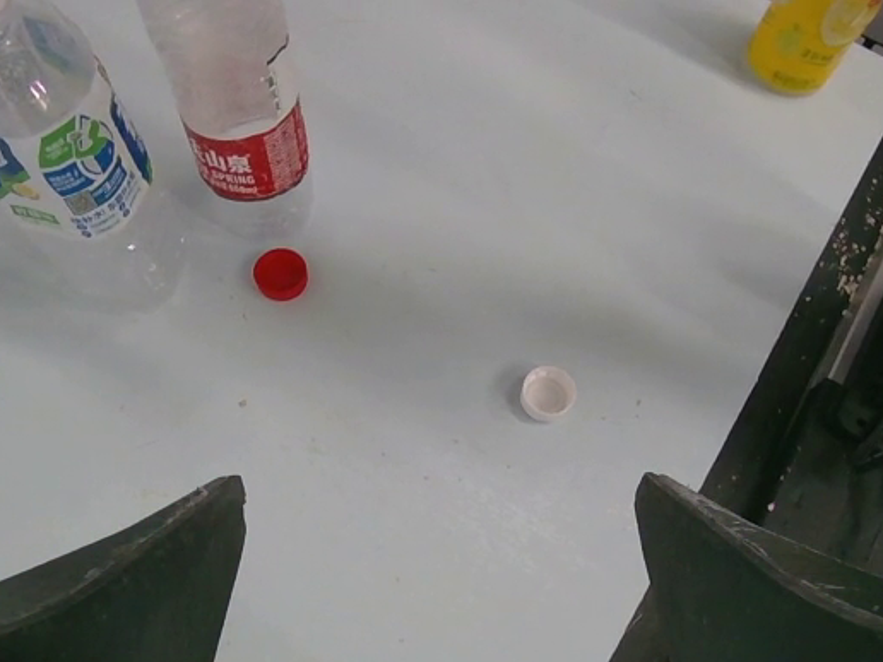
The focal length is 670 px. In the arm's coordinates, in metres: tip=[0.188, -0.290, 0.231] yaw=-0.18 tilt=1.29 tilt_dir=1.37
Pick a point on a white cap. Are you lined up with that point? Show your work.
White cap: at (548, 397)
Where the gripper would land if it went straight down: (417, 611)
Gap right in the picture ≈ 0.076 m
Gap up in the picture ≈ 0.123 m
Picture right, in the arm's axes = (cos(yaw), sin(yaw)) = (cos(-0.18), sin(-0.18)) = (0.984, -0.179)
Picture up, in the arm's axes = (-sin(yaw), cos(yaw)) = (0.179, 0.984)
Move = gap right × picture right + gap up × picture up = 0.076 × (0.984, -0.179) + 0.123 × (0.179, 0.984) = (0.097, 0.107) m
Target = tip + move = (0.188, -0.290) + (0.097, 0.107) = (0.285, -0.183) m
Length of the move = √(0.097² + 0.107²) = 0.144 m
Lined up (within 0.02 m)? 0.144 ≥ 0.02, so no
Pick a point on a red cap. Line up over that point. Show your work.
Red cap: at (281, 274)
Where the gripper would land if it went straight down: (417, 611)
Gap right in the picture ≈ -0.087 m
Gap up in the picture ≈ 0.198 m
Picture right, in the arm's axes = (cos(yaw), sin(yaw)) = (cos(-0.18), sin(-0.18)) = (0.984, -0.179)
Picture up, in the arm's axes = (-sin(yaw), cos(yaw)) = (0.179, 0.984)
Move = gap right × picture right + gap up × picture up = -0.087 × (0.984, -0.179) + 0.198 × (0.179, 0.984) = (-0.050, 0.210) m
Target = tip + move = (0.188, -0.290) + (-0.050, 0.210) = (0.138, -0.080) m
Length of the move = √((-0.050)² + 0.210²) = 0.216 m
Already lined up (within 0.02 m)? 0.216 ≥ 0.02, so no
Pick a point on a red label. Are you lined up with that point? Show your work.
Red label: at (250, 168)
Where the gripper would land if it went straight down: (417, 611)
Gap right in the picture ≈ -0.093 m
Gap up in the picture ≈ 0.218 m
Picture right, in the arm's axes = (cos(yaw), sin(yaw)) = (cos(-0.18), sin(-0.18)) = (0.984, -0.179)
Picture up, in the arm's axes = (-sin(yaw), cos(yaw)) = (0.179, 0.984)
Move = gap right × picture right + gap up × picture up = -0.093 × (0.984, -0.179) + 0.218 × (0.179, 0.984) = (-0.052, 0.231) m
Target = tip + move = (0.188, -0.290) + (-0.052, 0.231) = (0.136, -0.059) m
Length of the move = √((-0.052)² + 0.231²) = 0.237 m
Lined up (within 0.02 m)? 0.237 ≥ 0.02, so no
